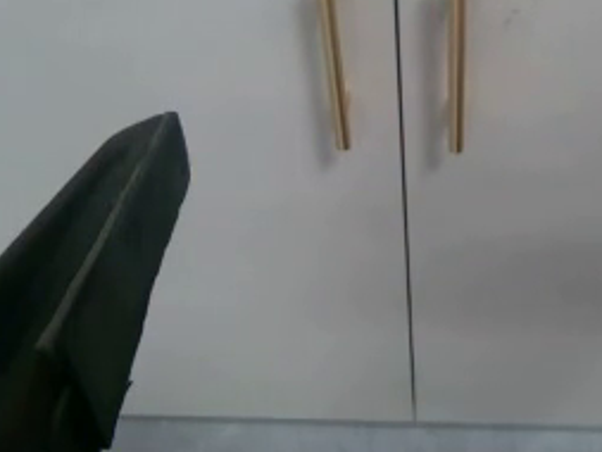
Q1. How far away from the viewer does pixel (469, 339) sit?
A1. 0.707 m

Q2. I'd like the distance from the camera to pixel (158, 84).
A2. 0.519 m

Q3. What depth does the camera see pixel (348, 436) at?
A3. 0.957 m

